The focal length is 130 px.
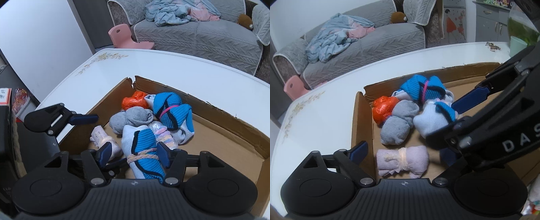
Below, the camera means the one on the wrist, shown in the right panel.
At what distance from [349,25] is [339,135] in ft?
4.350

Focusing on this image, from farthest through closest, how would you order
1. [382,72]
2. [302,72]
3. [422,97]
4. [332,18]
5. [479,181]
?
[332,18] → [302,72] → [382,72] → [422,97] → [479,181]

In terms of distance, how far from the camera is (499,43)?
0.418 meters

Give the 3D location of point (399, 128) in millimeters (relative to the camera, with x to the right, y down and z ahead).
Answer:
(-7, 18, 166)

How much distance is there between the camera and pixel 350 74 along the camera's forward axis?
0.371m

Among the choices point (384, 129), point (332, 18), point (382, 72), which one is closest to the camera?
point (384, 129)

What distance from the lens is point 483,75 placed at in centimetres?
24.2

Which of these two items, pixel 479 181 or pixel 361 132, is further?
pixel 361 132

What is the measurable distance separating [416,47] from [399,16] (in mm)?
506

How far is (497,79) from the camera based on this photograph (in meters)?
0.112

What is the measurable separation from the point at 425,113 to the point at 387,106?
0.066m

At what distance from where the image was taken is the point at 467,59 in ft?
1.072

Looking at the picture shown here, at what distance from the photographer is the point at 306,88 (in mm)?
885

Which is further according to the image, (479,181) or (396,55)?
(396,55)

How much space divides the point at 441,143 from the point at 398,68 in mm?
281

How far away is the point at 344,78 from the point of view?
14.43 inches

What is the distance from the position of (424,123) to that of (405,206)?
0.112 meters

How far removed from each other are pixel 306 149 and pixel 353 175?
24.4 centimetres

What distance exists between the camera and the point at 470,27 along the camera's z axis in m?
1.126

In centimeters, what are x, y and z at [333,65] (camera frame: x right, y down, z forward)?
(-58.6, -39.7, 86.3)

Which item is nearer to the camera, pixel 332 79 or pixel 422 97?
pixel 422 97

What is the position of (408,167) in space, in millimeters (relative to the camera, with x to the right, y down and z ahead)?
(4, 64, 144)

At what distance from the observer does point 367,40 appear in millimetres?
906
